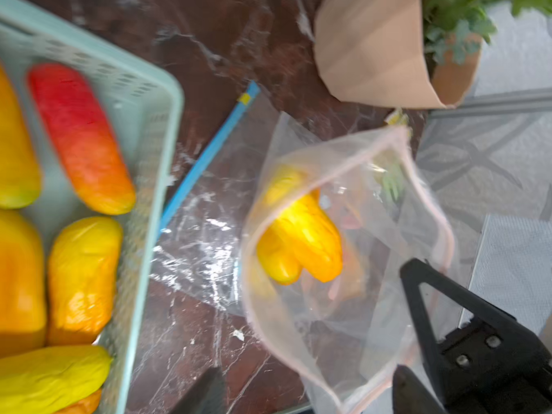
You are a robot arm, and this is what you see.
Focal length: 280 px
The true length of the yellow mango at <84, 250>, not its pixel size, is 0.107 m.
